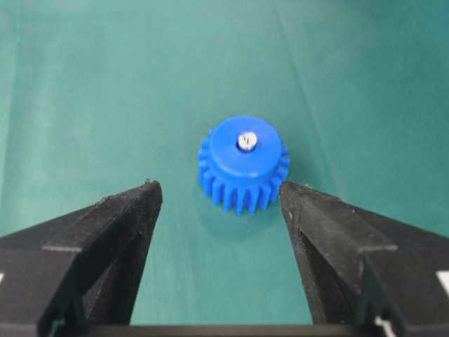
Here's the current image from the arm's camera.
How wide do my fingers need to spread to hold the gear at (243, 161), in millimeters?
Roughly 63 millimeters.
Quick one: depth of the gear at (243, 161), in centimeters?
Roughly 29.8 centimeters.
